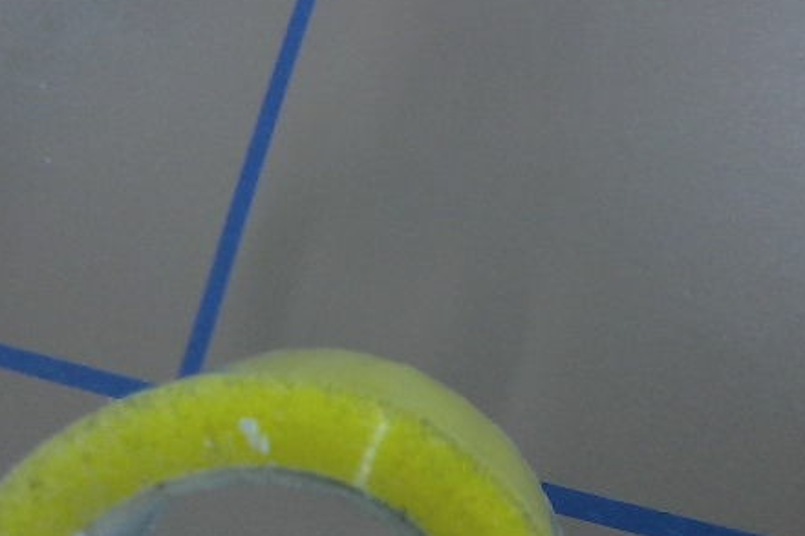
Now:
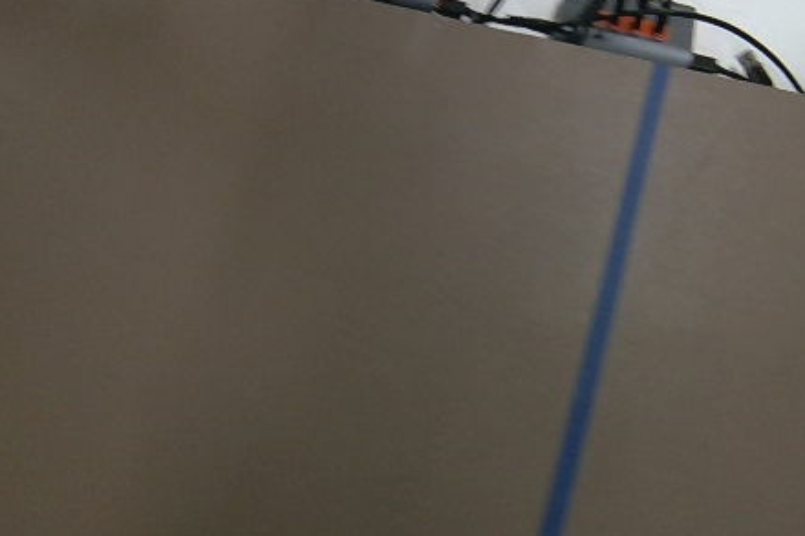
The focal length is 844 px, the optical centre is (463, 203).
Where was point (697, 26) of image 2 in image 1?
out of view
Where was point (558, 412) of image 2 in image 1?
out of view
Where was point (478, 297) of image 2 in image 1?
out of view
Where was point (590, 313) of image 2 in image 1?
out of view
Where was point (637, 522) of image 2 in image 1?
out of view
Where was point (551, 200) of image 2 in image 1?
out of view
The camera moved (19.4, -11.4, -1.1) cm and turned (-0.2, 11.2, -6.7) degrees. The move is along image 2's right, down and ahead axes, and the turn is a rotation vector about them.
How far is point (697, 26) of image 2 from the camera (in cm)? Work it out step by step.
Match in image 1: out of view, so can't triangulate
Depth ≈ 57.7 cm
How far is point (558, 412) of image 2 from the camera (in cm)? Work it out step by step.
Match in image 1: out of view, so can't triangulate
Depth ≈ 39.4 cm
